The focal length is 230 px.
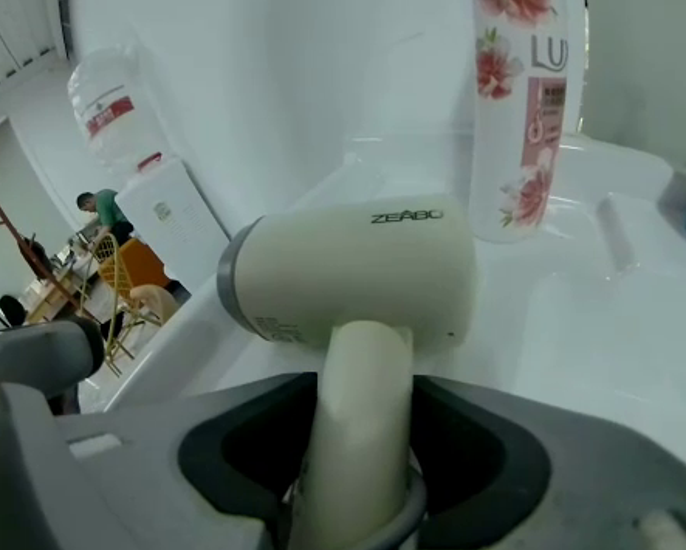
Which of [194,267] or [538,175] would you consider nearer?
[538,175]

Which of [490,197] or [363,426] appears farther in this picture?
[490,197]

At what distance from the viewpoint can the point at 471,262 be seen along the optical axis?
8.1cm

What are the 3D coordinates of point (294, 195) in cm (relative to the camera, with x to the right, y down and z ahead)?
(-9.9, -15.9, 45.6)

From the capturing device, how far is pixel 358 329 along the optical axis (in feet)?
0.291

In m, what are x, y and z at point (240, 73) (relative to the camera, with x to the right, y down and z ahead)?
(-0.184, -0.344, 0.312)

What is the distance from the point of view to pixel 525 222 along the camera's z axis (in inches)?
5.14

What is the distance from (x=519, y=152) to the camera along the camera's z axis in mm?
100

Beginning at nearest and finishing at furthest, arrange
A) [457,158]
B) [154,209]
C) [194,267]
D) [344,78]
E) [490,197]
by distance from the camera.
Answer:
[490,197] → [457,158] → [344,78] → [154,209] → [194,267]

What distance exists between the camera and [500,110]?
0.297 ft

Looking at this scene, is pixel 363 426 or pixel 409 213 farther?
pixel 409 213

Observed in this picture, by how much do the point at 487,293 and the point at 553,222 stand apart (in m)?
0.091

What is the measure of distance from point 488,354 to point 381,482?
90 millimetres

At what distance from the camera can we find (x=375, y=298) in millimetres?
88

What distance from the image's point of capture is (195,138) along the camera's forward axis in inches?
22.58

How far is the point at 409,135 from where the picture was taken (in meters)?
0.212

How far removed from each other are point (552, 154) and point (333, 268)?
0.147 meters

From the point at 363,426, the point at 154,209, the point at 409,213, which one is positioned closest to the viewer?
the point at 363,426

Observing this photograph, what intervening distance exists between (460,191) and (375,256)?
0.546ft

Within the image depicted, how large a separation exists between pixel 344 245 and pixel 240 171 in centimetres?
56.1

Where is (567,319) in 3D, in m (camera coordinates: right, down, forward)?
(0.135, 0.029, 0.105)

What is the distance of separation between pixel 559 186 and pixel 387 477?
240mm

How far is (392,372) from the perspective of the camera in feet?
0.259
